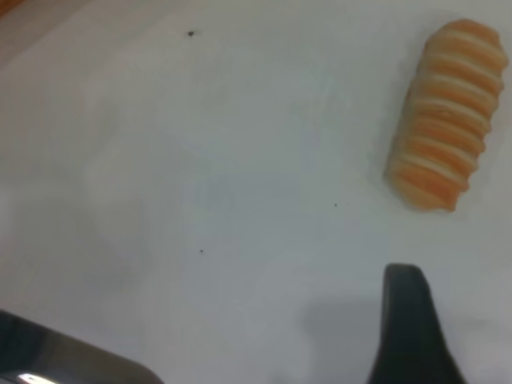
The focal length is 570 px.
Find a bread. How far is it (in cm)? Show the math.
Pixel: (448, 117)
Edges: (419, 209), (475, 21)
Size in the image = sqrt((475 - 419)**2 + (209 - 21)**2) = 196 px
Actual size ~ 14.7 cm
Depth = focal length * actual size / size in the image = 570 * 14.7 / 196 = 42.8 cm
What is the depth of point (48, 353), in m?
0.39
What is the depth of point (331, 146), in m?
0.43
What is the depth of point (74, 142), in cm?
43.2
